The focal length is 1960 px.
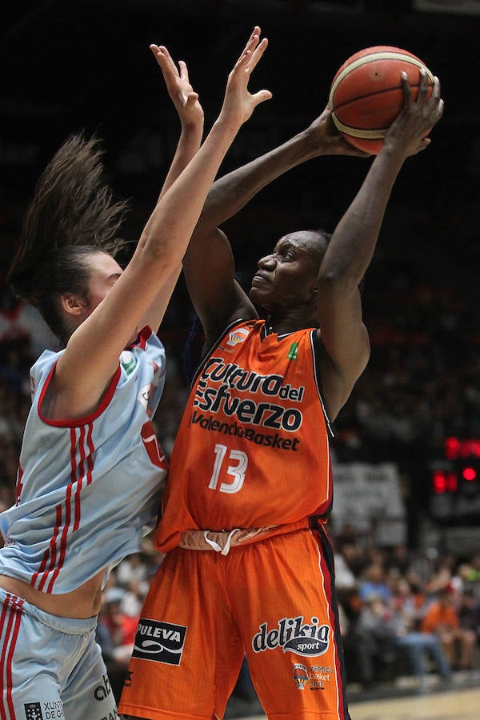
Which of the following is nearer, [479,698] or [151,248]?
[151,248]

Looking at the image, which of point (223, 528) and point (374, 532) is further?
point (374, 532)

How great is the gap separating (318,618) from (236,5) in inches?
681

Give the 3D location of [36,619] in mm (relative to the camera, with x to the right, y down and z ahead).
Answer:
(-535, 682, 5141)

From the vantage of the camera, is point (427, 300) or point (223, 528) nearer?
point (223, 528)

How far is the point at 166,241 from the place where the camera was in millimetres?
4875

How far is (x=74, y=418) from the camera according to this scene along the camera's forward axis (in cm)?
514

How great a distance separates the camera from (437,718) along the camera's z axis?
15633mm

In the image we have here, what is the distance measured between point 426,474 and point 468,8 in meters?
5.89

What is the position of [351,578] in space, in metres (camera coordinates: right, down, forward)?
(1.12, 2.21, 19.73)

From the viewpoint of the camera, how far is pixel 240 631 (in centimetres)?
560

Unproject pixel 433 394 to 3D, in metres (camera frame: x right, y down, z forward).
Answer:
(2.96, 0.52, 29.95)

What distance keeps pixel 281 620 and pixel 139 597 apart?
35.6 feet

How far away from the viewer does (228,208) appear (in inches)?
237

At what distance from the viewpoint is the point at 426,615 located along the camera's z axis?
20016 mm

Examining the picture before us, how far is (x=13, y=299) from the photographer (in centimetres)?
2586

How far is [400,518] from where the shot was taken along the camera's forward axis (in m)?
24.0

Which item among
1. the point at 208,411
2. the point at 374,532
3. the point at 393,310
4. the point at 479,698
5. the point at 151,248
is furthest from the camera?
the point at 393,310

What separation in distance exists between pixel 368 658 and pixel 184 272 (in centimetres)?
1217

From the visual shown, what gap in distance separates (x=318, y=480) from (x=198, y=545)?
1.31ft

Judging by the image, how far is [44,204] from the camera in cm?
599

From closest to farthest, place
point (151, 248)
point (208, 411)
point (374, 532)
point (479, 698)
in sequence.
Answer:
point (151, 248)
point (208, 411)
point (479, 698)
point (374, 532)

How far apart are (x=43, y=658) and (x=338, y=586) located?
14.2m
